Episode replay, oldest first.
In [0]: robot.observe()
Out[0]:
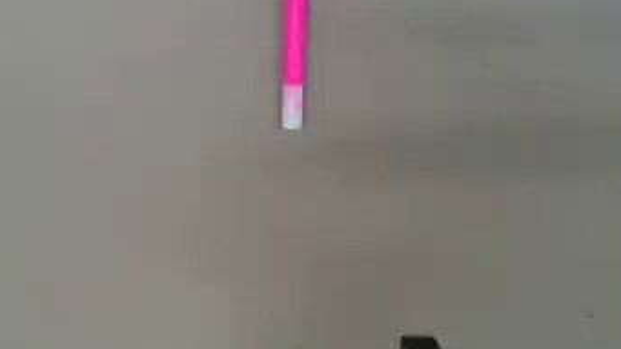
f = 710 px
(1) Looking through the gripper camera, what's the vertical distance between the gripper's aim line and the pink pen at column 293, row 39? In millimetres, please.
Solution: Up by 61 millimetres
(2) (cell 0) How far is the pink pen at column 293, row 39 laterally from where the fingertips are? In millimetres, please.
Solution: Right by 49 millimetres
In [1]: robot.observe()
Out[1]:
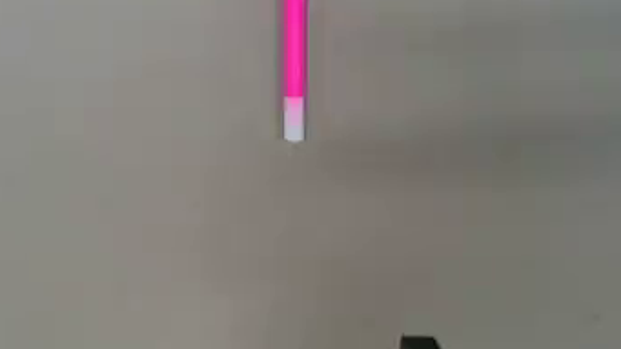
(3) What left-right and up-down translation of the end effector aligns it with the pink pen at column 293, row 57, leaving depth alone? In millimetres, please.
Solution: Right by 50 millimetres / up by 46 millimetres
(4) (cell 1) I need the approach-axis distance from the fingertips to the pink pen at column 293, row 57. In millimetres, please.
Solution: About 411 millimetres
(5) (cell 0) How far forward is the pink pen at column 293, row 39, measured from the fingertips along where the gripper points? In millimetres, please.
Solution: About 399 millimetres
